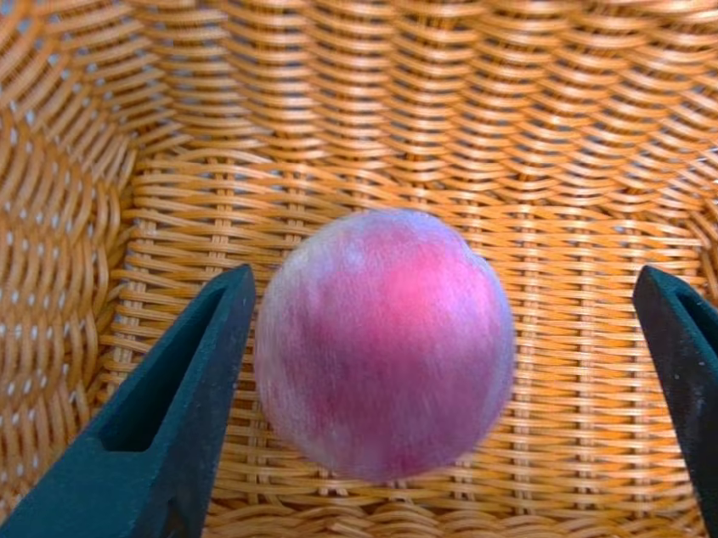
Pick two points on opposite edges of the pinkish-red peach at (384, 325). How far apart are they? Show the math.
Actual size ≈ 6.8 cm
Edge pixels: (384, 210), (384, 482)
Size in the image = 482 - 210 = 272 px
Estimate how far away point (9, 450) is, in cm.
14.6
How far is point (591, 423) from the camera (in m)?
0.206
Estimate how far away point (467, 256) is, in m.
0.139
